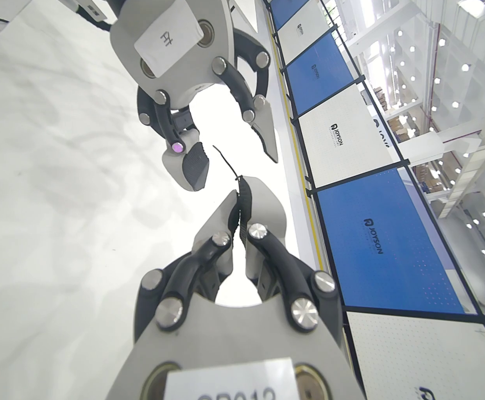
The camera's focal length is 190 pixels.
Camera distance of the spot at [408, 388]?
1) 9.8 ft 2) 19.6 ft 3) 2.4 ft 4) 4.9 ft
4
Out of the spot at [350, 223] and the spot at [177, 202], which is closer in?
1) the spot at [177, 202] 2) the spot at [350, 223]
1
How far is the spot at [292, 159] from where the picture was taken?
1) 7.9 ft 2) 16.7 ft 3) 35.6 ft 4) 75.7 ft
1
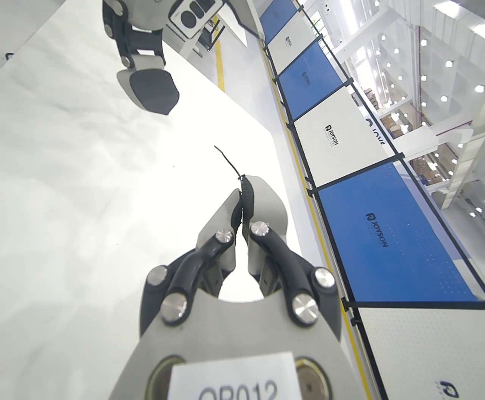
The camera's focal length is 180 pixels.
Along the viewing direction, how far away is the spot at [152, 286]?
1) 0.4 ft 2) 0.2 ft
2
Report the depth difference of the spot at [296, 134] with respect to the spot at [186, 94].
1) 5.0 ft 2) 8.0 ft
2
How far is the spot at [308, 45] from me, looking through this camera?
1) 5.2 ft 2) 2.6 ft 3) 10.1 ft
3
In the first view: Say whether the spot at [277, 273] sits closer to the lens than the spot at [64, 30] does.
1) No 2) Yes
2
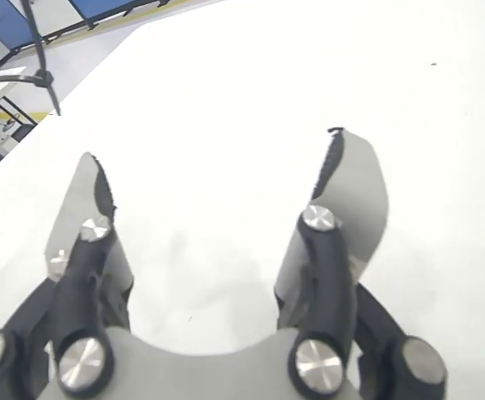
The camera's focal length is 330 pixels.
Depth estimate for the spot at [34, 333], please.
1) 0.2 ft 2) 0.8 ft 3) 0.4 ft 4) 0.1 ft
1
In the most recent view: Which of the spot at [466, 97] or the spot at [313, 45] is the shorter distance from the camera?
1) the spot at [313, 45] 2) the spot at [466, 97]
2
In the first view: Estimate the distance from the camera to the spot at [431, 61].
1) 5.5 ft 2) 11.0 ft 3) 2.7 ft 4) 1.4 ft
2
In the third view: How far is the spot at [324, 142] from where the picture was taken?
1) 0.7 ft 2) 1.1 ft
1
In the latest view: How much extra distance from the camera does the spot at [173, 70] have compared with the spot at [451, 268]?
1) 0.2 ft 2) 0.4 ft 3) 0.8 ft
3
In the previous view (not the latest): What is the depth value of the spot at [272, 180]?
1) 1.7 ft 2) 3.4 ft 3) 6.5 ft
1
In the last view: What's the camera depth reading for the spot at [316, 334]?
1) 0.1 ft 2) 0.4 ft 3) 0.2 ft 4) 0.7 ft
3
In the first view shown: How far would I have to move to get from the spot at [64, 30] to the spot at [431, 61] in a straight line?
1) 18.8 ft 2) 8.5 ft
1
